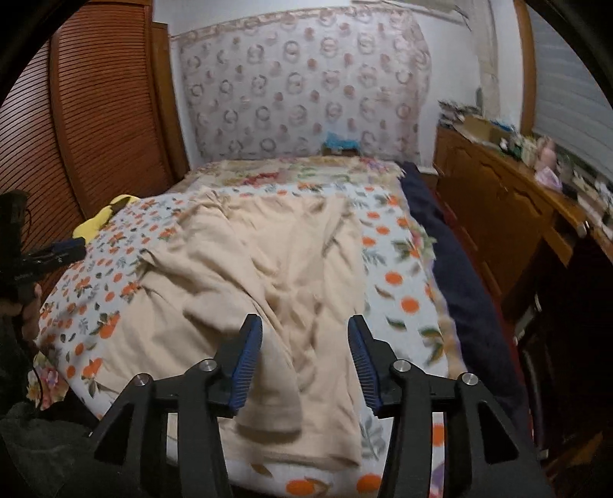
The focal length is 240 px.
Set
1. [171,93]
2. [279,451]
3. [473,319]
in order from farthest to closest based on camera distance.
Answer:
[171,93] > [473,319] > [279,451]

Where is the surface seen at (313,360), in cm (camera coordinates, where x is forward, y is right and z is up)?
(15.7, 0.5, -7.0)

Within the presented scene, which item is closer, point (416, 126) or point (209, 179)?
point (209, 179)

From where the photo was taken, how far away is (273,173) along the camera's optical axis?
4.017 feet

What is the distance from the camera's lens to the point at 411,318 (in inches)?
7.14

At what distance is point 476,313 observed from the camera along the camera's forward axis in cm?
44.6

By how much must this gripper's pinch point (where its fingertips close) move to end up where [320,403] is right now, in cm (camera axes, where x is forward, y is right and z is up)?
(0.5, 0.8, -5.6)

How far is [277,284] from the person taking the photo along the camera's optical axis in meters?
0.204

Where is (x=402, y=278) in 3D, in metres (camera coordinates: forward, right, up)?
(0.215, 0.092, -0.017)

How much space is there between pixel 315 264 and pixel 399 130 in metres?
2.038

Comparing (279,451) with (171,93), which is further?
(171,93)

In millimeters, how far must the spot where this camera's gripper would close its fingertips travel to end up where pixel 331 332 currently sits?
52

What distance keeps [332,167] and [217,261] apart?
118.1 centimetres

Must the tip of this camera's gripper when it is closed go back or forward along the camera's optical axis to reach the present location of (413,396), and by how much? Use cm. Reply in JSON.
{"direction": "back", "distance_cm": 7.0}

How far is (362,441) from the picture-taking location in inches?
4.83

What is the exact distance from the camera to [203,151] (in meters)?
2.068

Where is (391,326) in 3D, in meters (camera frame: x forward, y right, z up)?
(0.177, 0.069, -0.053)

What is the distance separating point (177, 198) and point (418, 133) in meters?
2.078

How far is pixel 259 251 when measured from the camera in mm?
240

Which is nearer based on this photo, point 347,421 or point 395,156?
point 347,421

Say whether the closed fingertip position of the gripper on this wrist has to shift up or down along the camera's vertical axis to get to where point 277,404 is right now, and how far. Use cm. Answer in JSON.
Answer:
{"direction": "down", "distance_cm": 4.9}

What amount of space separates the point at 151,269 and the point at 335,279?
0.202 m

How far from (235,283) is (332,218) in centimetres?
15.3

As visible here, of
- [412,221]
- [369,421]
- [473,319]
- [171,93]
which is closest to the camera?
[369,421]

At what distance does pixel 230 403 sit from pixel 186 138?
252.3 cm

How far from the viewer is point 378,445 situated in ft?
0.391

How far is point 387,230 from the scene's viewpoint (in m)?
0.274
